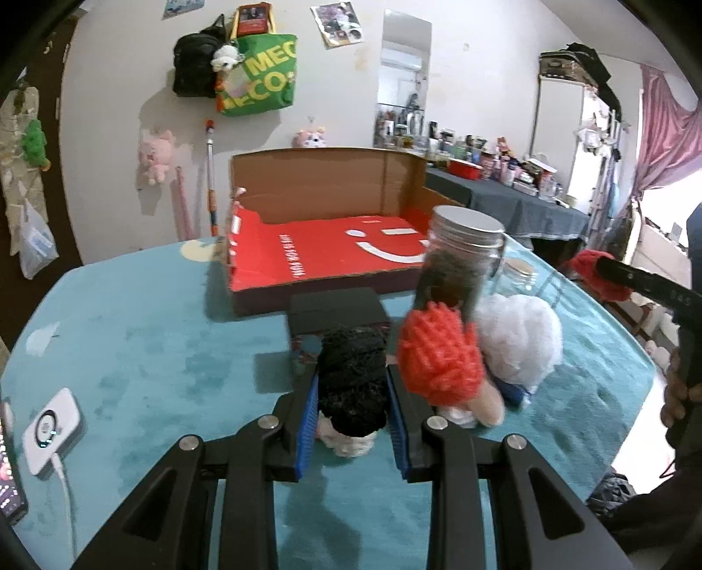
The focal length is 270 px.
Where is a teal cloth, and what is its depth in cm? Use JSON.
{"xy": [152, 353], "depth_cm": 20.7}
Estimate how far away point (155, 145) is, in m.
0.797
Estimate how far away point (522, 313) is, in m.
0.184
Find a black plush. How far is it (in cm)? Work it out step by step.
Position in the image: (354, 398)
Edges: (319, 384), (386, 380)
Size in pixels = sqrt((386 - 319)**2 + (384 - 380)**2) = 67 px
True size ~ 2.7 cm
Depth = focal length * true size / size in pixels = 270 * 2.7 / 67 = 10.9 cm
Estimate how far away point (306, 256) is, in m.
0.365
